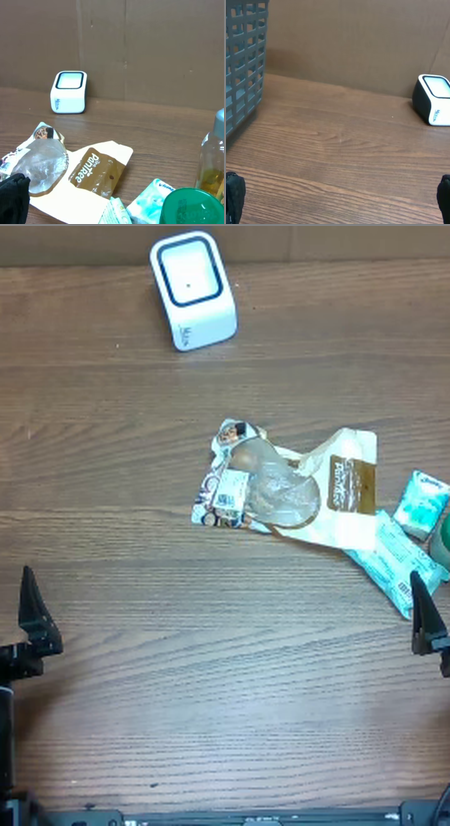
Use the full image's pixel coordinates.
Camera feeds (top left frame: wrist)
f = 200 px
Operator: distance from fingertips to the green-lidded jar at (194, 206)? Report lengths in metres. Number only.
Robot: 0.138
